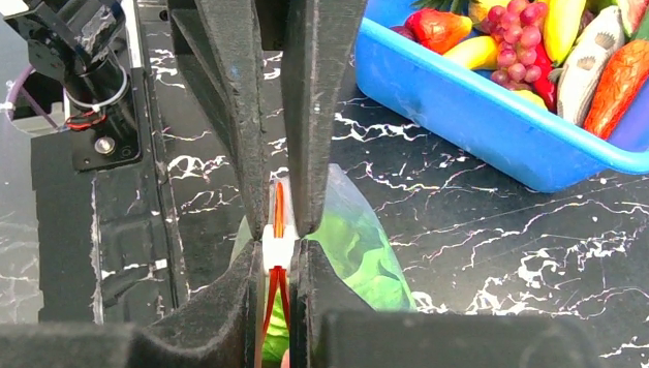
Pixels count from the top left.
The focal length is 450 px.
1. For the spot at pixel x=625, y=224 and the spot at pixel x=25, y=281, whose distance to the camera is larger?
the spot at pixel x=625, y=224
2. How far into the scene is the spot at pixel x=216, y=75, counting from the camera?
14.7 cm
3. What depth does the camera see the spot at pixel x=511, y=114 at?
38.4 cm
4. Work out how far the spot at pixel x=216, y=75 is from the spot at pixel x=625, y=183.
49.5 cm
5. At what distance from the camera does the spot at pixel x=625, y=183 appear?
48.8 cm
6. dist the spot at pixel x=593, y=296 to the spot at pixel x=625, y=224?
9.1 cm
